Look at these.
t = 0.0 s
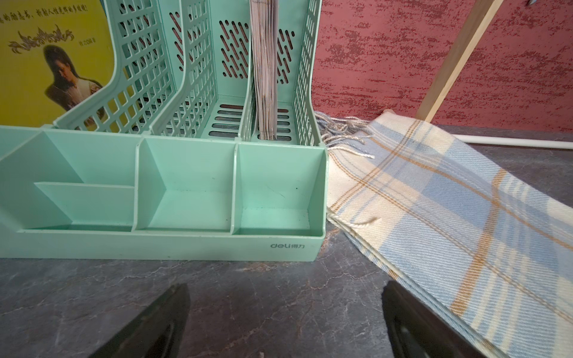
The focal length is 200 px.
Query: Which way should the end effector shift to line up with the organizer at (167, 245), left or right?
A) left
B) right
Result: A
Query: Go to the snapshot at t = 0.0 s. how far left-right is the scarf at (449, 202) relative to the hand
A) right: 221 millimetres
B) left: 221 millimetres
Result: A
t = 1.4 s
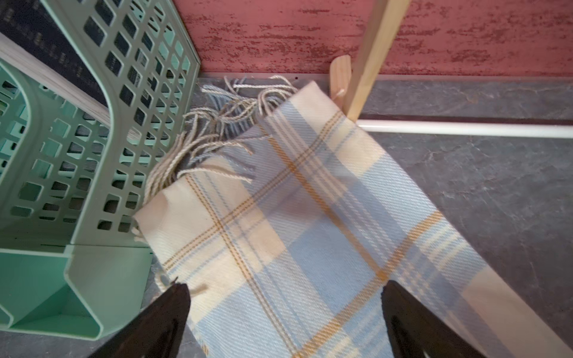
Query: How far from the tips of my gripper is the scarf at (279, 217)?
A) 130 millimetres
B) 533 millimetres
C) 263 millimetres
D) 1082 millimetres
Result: A
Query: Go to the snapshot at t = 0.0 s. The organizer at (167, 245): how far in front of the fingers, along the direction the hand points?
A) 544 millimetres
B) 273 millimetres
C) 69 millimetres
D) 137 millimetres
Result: C
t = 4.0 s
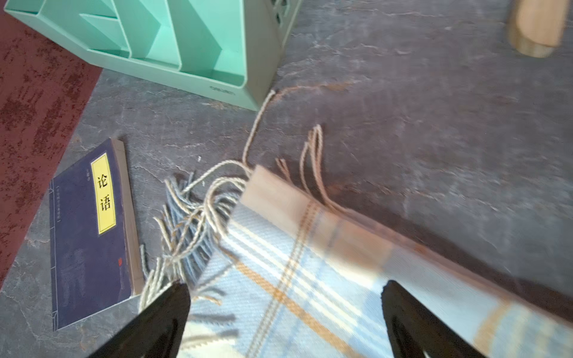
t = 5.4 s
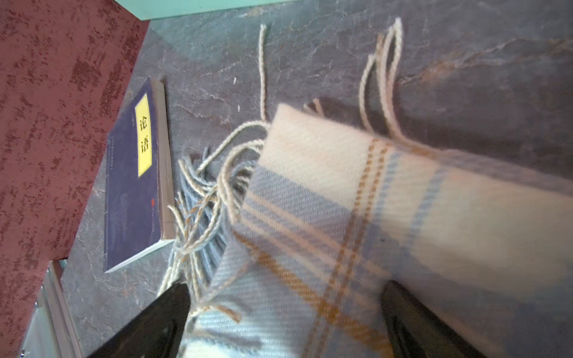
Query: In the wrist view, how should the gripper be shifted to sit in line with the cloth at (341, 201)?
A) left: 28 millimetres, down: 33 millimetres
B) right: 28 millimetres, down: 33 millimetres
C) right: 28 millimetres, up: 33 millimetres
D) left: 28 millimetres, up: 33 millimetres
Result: C
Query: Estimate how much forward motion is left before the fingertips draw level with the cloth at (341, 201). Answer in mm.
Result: 21 millimetres
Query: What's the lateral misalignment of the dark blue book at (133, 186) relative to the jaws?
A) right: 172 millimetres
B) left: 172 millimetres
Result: B
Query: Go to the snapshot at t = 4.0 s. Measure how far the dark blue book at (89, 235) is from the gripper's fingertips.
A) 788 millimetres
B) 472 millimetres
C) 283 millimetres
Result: C
